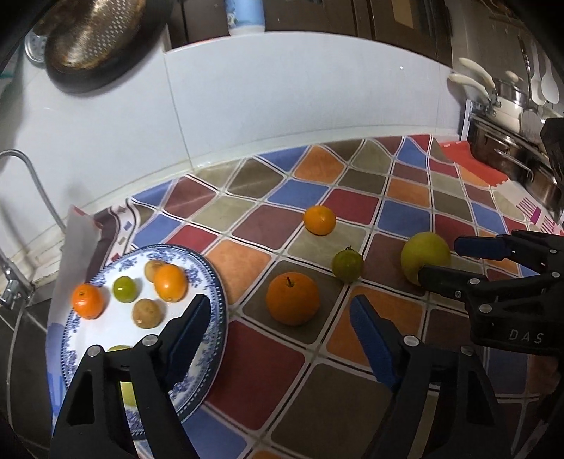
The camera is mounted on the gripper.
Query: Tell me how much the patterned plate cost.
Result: Can't tell from the photo
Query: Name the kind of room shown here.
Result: A kitchen
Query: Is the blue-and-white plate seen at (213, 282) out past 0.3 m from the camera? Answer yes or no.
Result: no
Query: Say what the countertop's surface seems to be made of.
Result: It seems to be made of ceramic tiles.
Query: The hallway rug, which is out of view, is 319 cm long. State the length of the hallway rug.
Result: The hallway rug is 319 cm long.
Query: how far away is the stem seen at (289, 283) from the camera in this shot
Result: 0.150 m
